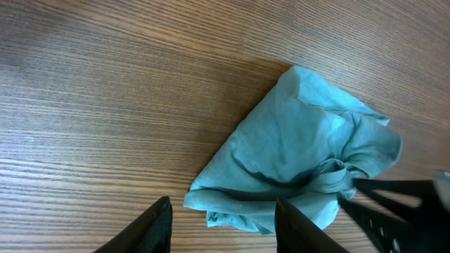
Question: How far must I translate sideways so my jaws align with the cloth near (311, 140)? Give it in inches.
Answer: right: 3.3

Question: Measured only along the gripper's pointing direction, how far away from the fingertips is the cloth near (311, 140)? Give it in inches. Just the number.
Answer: 4.7

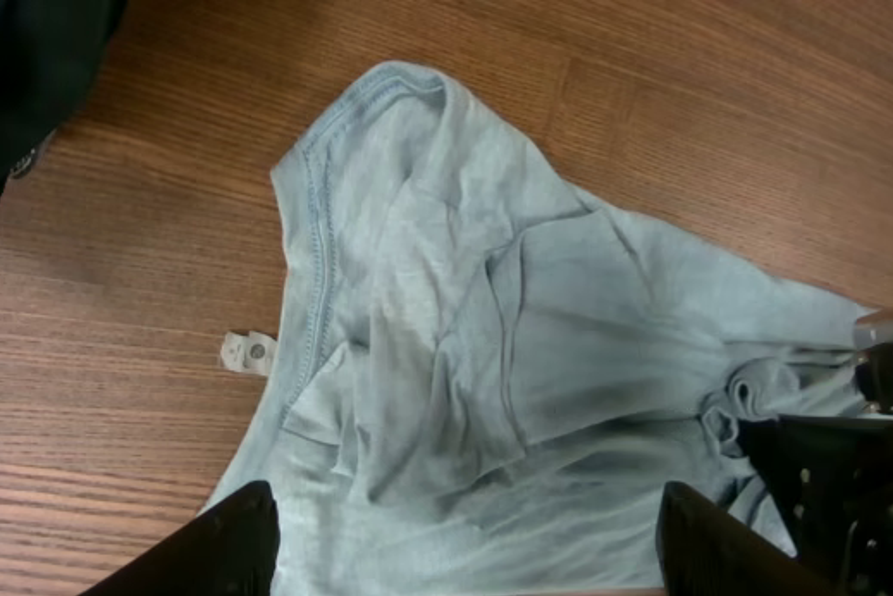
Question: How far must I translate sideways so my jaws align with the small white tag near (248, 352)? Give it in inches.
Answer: left: 3.7

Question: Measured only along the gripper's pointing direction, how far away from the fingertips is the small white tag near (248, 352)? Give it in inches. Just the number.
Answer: 5.3

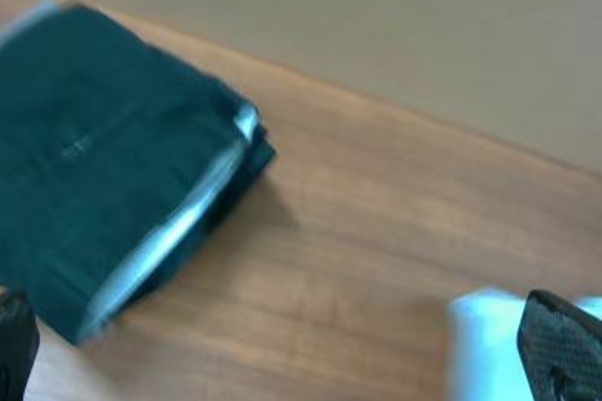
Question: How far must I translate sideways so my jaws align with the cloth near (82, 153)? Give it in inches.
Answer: left: 6.3

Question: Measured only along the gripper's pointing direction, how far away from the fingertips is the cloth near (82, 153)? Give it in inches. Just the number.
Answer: 11.0

